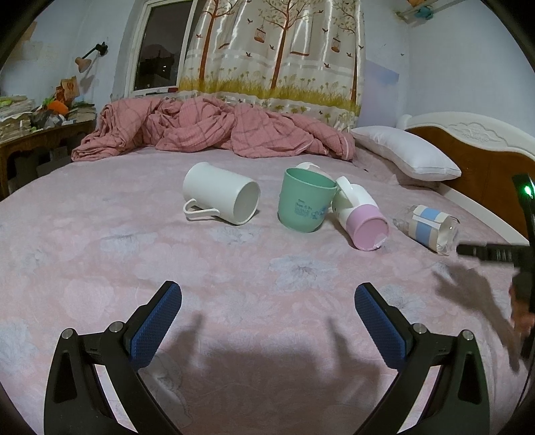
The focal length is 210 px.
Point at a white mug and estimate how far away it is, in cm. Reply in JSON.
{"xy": [222, 193], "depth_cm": 28.7}
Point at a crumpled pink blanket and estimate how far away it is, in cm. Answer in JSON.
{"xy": [207, 131], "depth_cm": 83.7}
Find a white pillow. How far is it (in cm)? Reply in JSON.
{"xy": [406, 155], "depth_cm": 70.5}
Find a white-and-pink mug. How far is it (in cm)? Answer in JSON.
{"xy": [362, 218], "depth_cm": 26.8}
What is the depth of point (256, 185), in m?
0.312
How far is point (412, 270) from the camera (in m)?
0.240
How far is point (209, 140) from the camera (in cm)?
85.0
